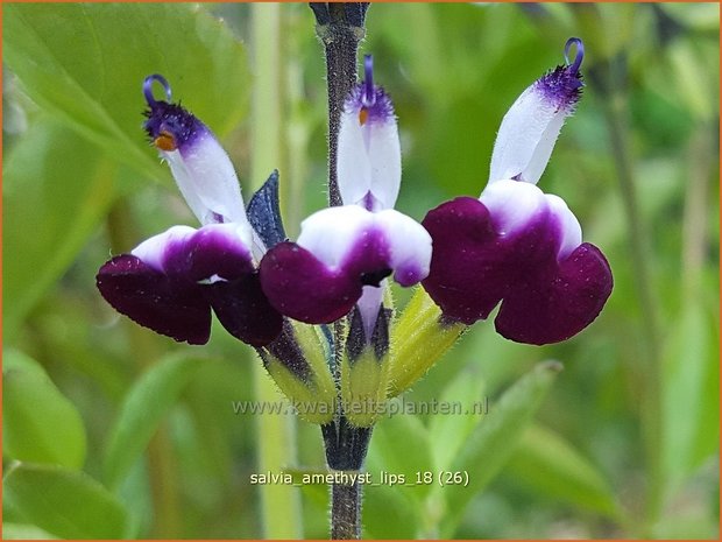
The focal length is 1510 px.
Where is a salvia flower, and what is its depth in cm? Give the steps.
Pixel: (521, 232)
Edges: (507, 337), (572, 39)
Size in the image = √((572 − 507)² + (337 − 39)²) = 305 px
Actual size ≈ 2.7 cm
Distance from the camera = focal length × actual size / size in the image = 1510 × 2.7 / 305 = 13.4 cm
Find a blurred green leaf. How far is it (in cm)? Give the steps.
Pixel: (689, 393)
Edges: (678, 484), (694, 302)
Size in the image = √((694 − 678)² + (484 − 302)²) = 183 px
Actual size ≈ 2.8 cm
Distance from the camera = focal length × actual size / size in the image = 1510 × 2.8 / 183 = 23.1 cm
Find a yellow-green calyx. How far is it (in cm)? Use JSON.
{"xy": [418, 342], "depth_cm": 14.0}
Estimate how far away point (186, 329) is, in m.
0.137
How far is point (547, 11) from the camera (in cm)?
21.8
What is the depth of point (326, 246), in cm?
12.6
